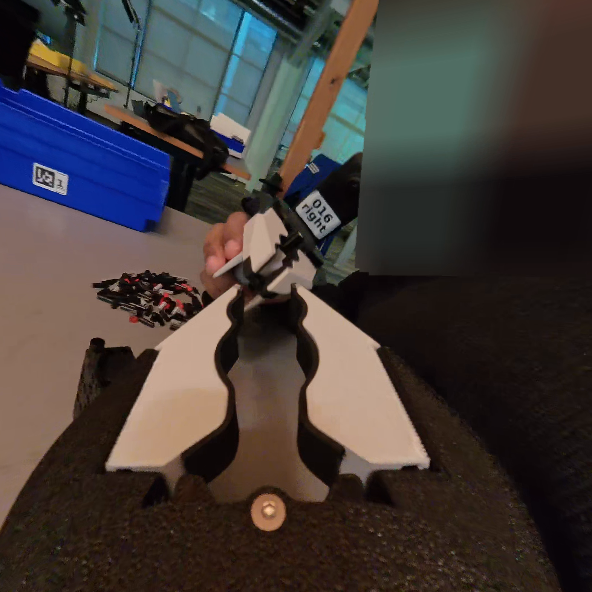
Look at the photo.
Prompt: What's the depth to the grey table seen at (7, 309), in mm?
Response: 224 millimeters

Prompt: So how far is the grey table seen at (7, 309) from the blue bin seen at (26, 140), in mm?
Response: 284 millimeters

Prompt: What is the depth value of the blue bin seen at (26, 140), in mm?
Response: 377 millimeters

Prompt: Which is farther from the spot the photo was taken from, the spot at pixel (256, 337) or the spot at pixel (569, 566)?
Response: the spot at pixel (256, 337)

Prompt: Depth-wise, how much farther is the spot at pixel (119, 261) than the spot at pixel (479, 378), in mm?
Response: 159 millimeters

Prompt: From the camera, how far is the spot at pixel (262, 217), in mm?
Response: 211 millimeters

